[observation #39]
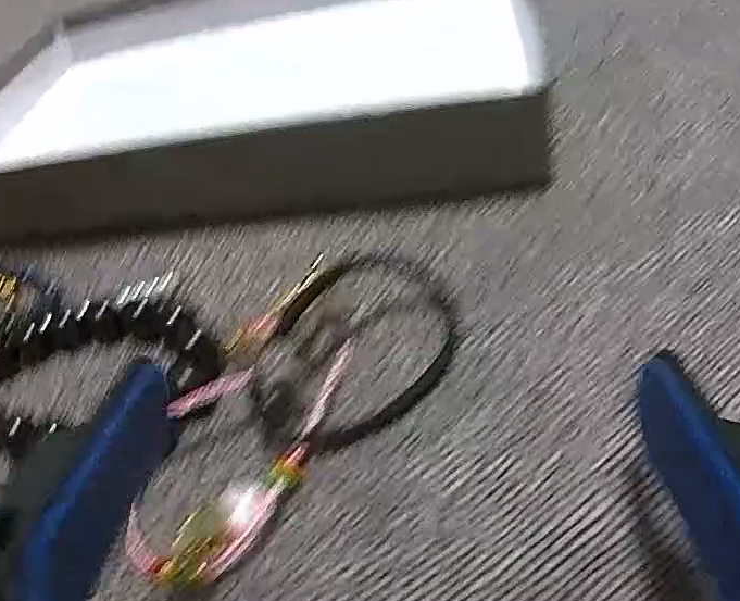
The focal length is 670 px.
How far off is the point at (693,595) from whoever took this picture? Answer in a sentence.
The camera is separated from the point at (693,595) by 11.4 cm.
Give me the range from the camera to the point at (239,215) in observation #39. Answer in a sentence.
The point at (239,215) in observation #39 sits 24.0 cm from the camera.
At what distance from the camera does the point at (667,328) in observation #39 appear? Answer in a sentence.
The camera is separated from the point at (667,328) in observation #39 by 16.2 cm.
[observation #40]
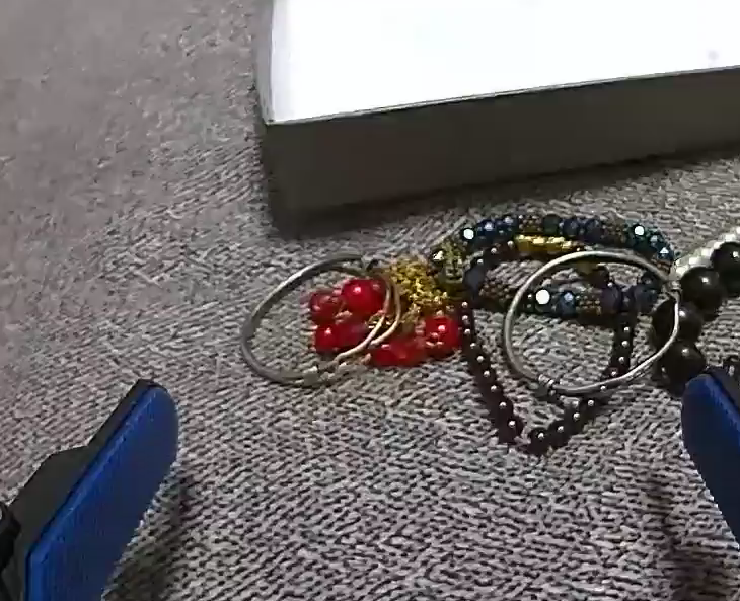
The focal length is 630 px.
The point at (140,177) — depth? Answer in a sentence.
In this image, the depth of the point at (140,177) is roughly 22.3 cm.
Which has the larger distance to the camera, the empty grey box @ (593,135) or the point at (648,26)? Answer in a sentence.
Comparing how far the empty grey box @ (593,135) and the point at (648,26) are from the camera, the farther is the point at (648,26).
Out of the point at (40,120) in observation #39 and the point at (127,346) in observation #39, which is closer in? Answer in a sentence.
Between the point at (40,120) in observation #39 and the point at (127,346) in observation #39, the lens is nearest to the point at (127,346) in observation #39.
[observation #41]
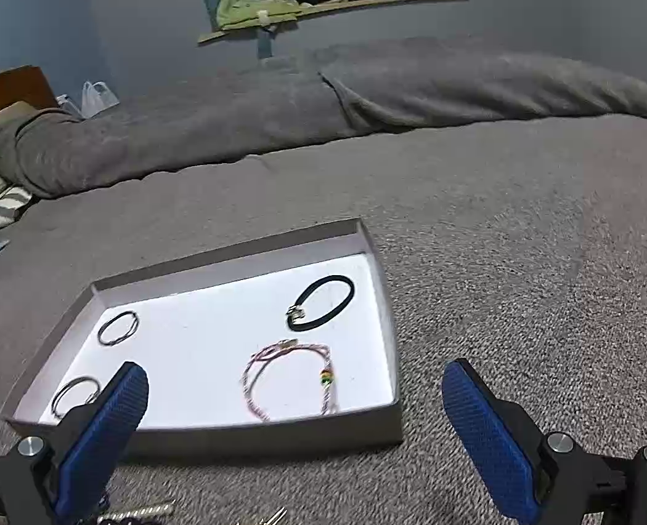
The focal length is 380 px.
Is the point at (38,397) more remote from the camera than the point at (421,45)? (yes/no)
No.
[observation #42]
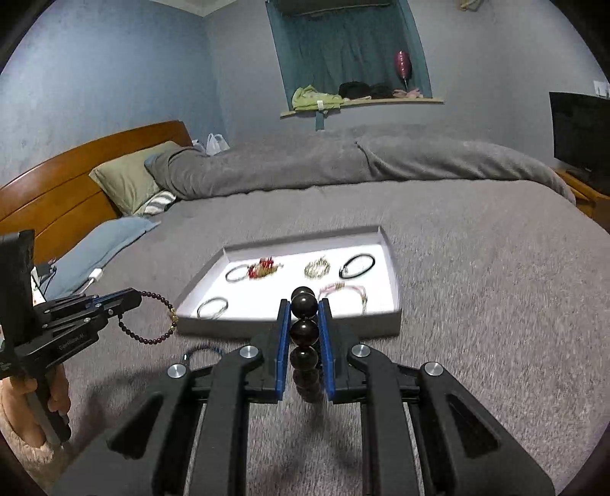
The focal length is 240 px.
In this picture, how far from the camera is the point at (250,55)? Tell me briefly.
The point at (250,55) is at a depth of 177.0 cm.
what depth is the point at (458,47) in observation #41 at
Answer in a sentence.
The point at (458,47) in observation #41 appears at a camera distance of 100.4 cm.
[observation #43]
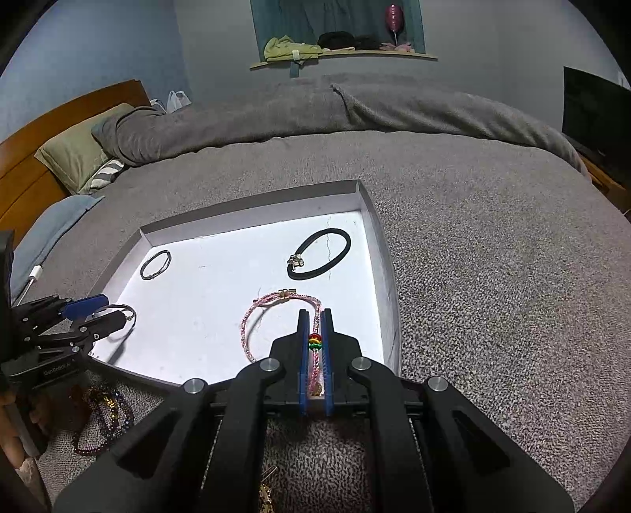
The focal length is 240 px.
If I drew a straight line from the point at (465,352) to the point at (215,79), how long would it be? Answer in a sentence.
The distance of the point at (465,352) from the point at (215,79) is about 251.8 cm.
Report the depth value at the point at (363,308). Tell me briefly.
The point at (363,308) sits 16.2 cm from the camera.
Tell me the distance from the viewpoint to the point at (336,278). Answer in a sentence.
As far as I can tell, the point at (336,278) is 18.7 cm from the camera.
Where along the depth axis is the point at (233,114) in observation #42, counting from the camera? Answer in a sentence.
Seen from the camera, the point at (233,114) in observation #42 lies at a depth of 215.8 cm.
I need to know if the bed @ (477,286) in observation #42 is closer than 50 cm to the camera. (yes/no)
Yes.
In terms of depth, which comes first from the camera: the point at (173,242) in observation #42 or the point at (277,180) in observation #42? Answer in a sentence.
Of the point at (173,242) in observation #42 and the point at (277,180) in observation #42, the one in front from the camera's view is the point at (173,242) in observation #42.
